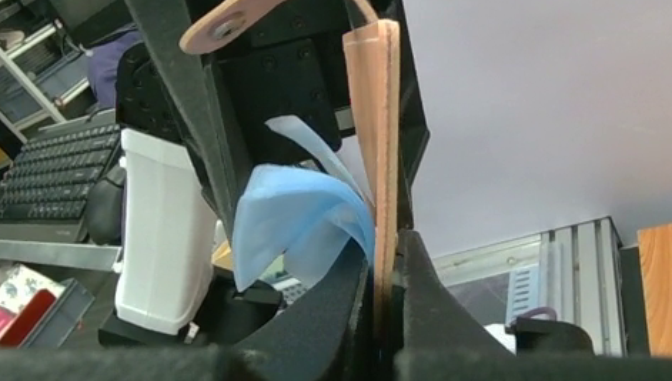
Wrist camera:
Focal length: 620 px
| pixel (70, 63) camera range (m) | 4.223 |
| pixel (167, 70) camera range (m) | 0.211 |
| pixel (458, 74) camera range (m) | 0.671 |
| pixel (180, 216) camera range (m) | 0.405 |
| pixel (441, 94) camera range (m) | 0.693 |
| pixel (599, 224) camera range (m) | 0.732 |
